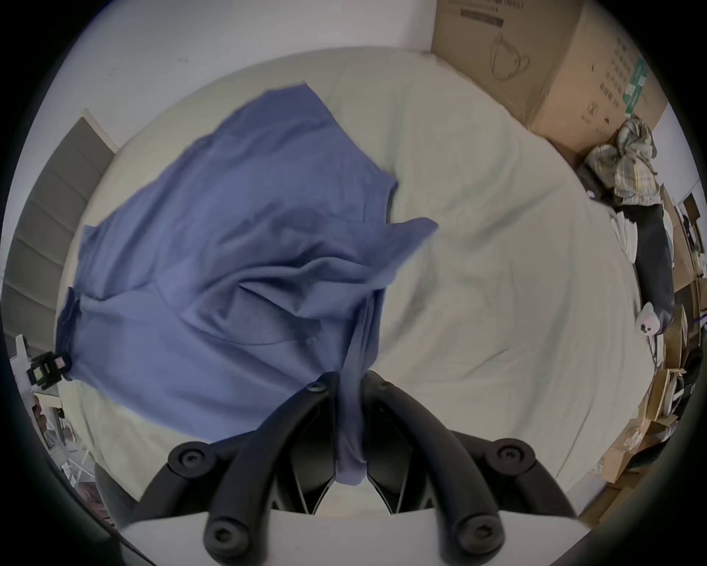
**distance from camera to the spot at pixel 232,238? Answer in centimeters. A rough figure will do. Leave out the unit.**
19

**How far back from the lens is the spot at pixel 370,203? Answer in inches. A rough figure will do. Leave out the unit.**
7

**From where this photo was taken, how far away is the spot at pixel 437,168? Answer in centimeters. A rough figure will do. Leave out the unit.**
19

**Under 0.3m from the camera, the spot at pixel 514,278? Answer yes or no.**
yes

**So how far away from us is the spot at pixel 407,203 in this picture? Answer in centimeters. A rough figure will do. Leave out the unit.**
18

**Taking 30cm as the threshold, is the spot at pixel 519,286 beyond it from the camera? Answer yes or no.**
no

